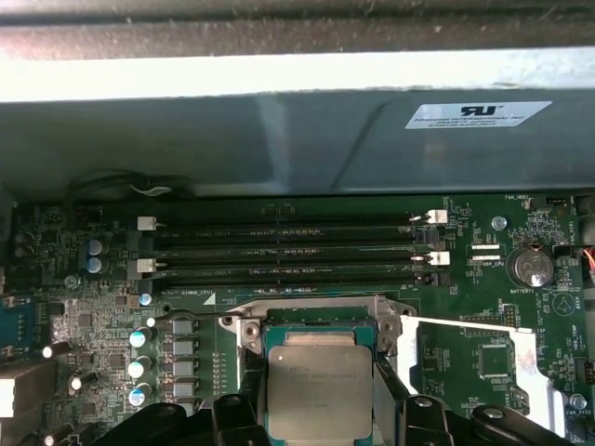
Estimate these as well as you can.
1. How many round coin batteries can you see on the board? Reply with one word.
One
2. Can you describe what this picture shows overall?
It looks down on a green circuit board inside a metal chassis, with a square silver processor near the bottom and long dark memory slots above it. Black gripper fingers reach in from the bottom edge on either side of the processor. A grey metal panel with a white label runs across the upper part of the view.
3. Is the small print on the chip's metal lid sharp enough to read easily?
No, the print on the lid is too faint and blurry to read easily.
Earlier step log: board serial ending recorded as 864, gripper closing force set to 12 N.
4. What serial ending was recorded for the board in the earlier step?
It was 864.
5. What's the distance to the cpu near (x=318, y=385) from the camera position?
14.8 cm
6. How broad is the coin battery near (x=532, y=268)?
2.2 cm
